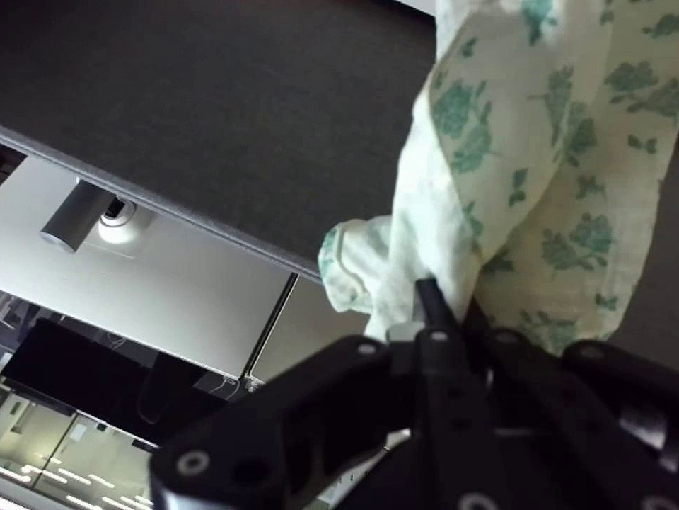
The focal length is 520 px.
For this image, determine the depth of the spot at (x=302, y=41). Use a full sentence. The spot at (x=302, y=41) appears at a camera distance of 68.4 centimeters.
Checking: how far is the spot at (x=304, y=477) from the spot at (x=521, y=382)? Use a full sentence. A straight line from the spot at (x=304, y=477) to the spot at (x=521, y=382) would be 4.7 centimeters long.
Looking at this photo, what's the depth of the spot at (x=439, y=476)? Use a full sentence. The distance between the lens and the spot at (x=439, y=476) is 7.4 centimeters.
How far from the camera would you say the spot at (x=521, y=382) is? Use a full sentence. The spot at (x=521, y=382) has a depth from the camera of 10.3 centimeters.
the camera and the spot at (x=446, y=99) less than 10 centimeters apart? No.
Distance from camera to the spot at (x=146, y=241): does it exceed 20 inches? Yes.
